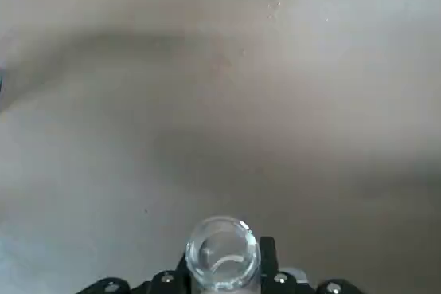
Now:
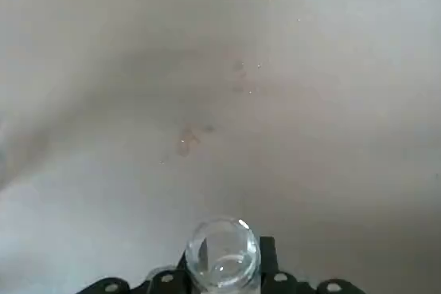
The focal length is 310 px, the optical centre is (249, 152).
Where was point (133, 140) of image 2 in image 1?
[159, 63]
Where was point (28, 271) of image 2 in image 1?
[28, 197]
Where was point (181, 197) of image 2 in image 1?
[208, 120]
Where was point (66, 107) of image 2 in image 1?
[87, 30]
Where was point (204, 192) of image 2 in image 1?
[233, 114]
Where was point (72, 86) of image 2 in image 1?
[95, 10]
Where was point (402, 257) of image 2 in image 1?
[429, 177]
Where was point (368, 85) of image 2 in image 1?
[394, 22]
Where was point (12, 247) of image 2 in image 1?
[11, 171]
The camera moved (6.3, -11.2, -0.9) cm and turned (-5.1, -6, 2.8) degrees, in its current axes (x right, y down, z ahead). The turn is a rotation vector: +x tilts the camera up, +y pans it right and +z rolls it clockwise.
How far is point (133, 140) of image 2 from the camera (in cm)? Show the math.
Match in image 1: (159, 63)
Lens distortion: small
Corrected for the turn = (159, 63) rotated by (5.1, 6, -2.8) degrees = (186, 39)
Disparity in y = 39 - 140 = -101 px
Pixels from centre = 39 - 152 = -113 px
Depth = (focal length * move down - pixels from centre * move ahead) / disparity = (310 * (-11.2) - (-113) * (-0.9)) / (-101) = (-3472 - 101.7) / (-101) = -3573.7 / (-101) = 35.4 cm
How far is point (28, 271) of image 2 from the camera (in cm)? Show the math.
Match in image 1: (28, 197)
Lens distortion: small
Corrected for the turn = (28, 197) rotated by (5.1, 6, -2.8) degrees = (77, 176)
Disparity in y = 176 - 271 = -95 px
Pixels from centre = 176 - 152 = 24 px
Depth = (focal length * move down - pixels from centre * move ahead) / disparity = (310 * (-11.2) - 24 * (-0.9)) / (-95) = (-3472 - (-21.6)) / (-95) = -3450.4 / (-95) = 36.3 cm
